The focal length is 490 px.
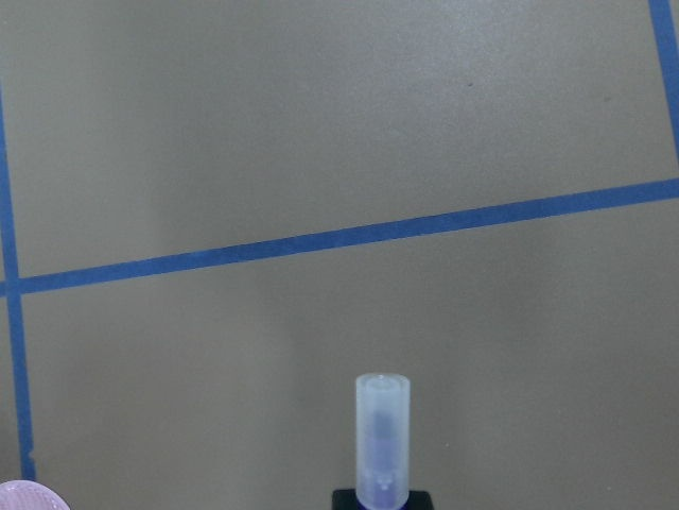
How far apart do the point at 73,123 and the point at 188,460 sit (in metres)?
0.219

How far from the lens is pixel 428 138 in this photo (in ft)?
0.897

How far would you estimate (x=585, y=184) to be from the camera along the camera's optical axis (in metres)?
0.260

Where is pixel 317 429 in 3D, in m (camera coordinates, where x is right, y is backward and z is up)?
(-0.012, -0.275, -0.099)

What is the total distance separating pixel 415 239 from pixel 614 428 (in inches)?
5.57

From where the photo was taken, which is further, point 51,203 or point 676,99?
point 51,203

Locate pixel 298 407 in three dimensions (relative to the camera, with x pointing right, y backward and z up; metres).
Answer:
(-0.023, -0.278, -0.087)

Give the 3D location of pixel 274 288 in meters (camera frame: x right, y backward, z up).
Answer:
(-0.038, -0.283, -0.020)

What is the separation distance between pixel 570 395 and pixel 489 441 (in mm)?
48

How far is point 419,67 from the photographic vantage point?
27.6 cm

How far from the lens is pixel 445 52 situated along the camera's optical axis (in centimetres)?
27.4

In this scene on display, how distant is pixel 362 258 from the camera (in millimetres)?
276

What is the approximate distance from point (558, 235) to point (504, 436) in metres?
0.110

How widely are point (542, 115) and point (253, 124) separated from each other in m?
0.163

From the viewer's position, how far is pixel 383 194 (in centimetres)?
27.6

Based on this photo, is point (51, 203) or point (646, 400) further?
point (51, 203)

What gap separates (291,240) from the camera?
0.283 m

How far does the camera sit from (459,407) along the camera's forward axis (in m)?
0.264

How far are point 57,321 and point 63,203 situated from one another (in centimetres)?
7.4

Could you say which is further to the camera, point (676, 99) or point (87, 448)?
point (87, 448)

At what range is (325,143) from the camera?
28.2 centimetres
